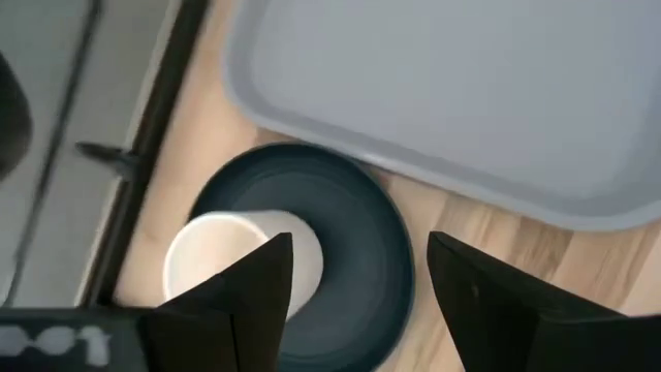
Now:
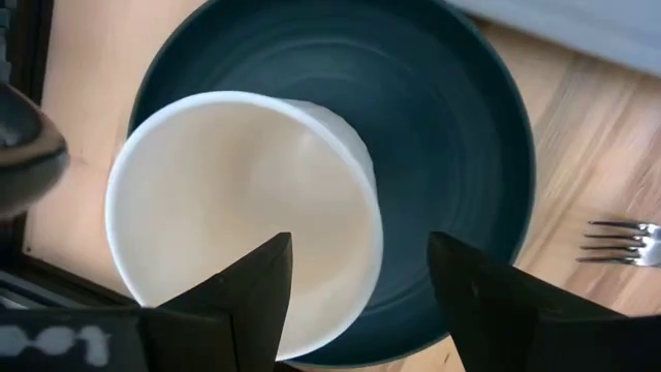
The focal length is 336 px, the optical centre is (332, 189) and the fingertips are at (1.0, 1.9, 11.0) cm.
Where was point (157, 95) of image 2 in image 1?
[206, 201]
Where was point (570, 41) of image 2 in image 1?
[445, 186]
